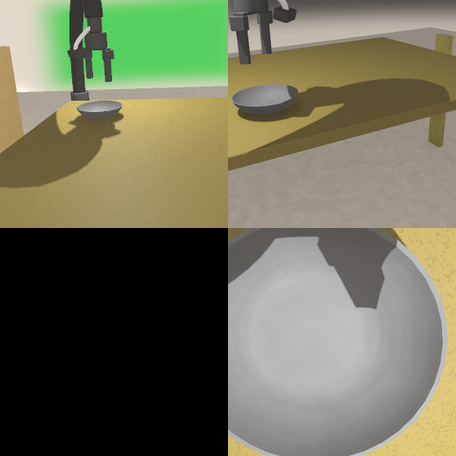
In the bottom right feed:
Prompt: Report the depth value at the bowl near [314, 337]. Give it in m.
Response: That's 0.226 m.

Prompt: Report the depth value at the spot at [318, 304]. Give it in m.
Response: That's 0.218 m.

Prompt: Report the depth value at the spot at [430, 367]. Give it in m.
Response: That's 0.208 m.

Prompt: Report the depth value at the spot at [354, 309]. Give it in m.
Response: That's 0.221 m.

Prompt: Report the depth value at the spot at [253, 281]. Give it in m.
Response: That's 0.202 m.

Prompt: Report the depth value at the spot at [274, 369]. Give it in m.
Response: That's 0.232 m.

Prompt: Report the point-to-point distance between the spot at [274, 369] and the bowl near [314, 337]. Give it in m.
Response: 0.039 m or so.

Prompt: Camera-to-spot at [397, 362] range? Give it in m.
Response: 0.226 m or so.

